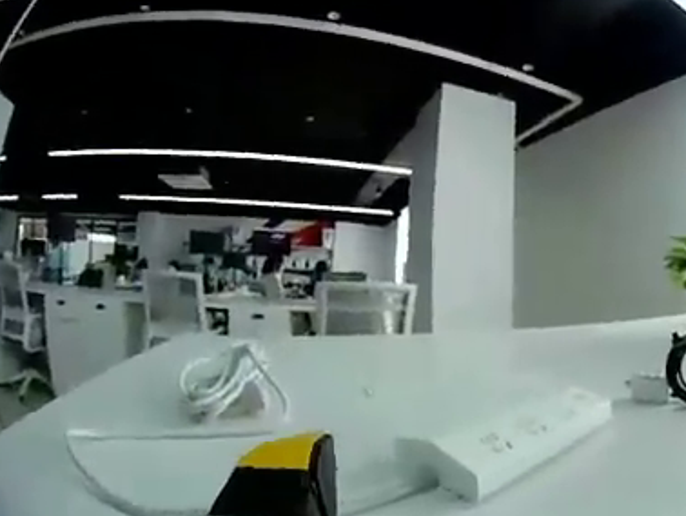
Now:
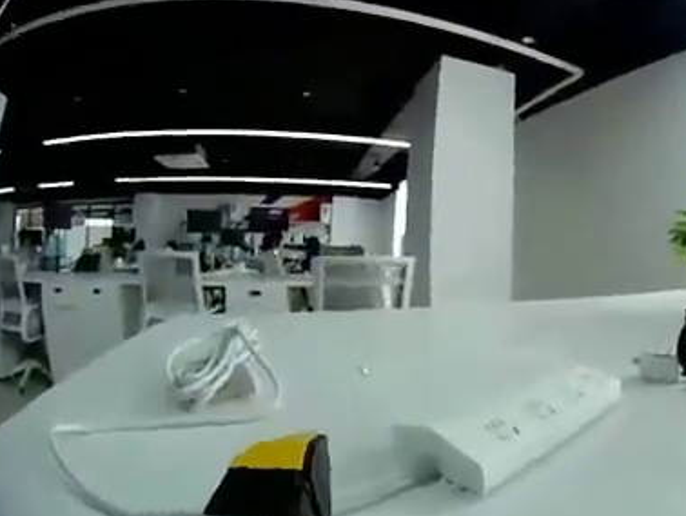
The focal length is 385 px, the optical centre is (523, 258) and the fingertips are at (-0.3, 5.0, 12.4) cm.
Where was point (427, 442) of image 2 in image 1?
[426, 453]
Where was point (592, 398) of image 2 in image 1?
[584, 417]
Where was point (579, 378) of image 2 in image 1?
[572, 398]
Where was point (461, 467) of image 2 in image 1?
[458, 477]
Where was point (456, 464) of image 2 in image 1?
[453, 473]
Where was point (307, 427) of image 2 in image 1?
[314, 429]
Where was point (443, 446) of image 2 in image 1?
[442, 456]
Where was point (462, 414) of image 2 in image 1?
[460, 429]
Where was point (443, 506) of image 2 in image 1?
[441, 511]
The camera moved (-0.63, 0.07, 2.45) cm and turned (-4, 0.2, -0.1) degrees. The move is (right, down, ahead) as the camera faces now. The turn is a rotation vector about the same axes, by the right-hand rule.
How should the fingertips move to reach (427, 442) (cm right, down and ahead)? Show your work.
Same point in image 1: (426, 453)
Lens distortion: too large to triangulate
Depth: about 23.1 cm
Right of the camera: about -6.4 cm
Down from the camera: about 12.3 cm
From the fingertips = (right, down, depth) - fingertips = (-6.4, 12.3, 23.1) - (-0.3, 5.0, 12.4) = (-6.1, 7.3, 10.7) cm
Is that point where the fingertips would close? no
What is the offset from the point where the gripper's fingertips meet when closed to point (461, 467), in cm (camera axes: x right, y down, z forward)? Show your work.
Same point in image 1: (458, 477)
Lens distortion: too large to triangulate
Depth: about 21.1 cm
Right of the camera: about -3.8 cm
Down from the camera: about 13.0 cm
From the fingertips = (right, down, depth) - fingertips = (-3.8, 13.0, 21.1) - (-0.3, 5.0, 12.4) = (-3.5, 8.0, 8.7) cm
Is that point where the fingertips would close? no
